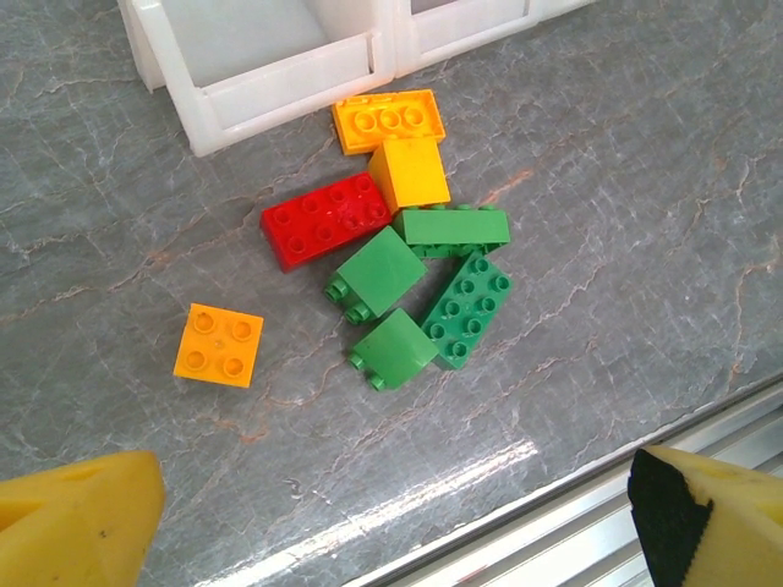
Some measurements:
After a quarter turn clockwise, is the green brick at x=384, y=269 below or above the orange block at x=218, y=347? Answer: below
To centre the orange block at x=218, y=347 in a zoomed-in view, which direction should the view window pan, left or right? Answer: left
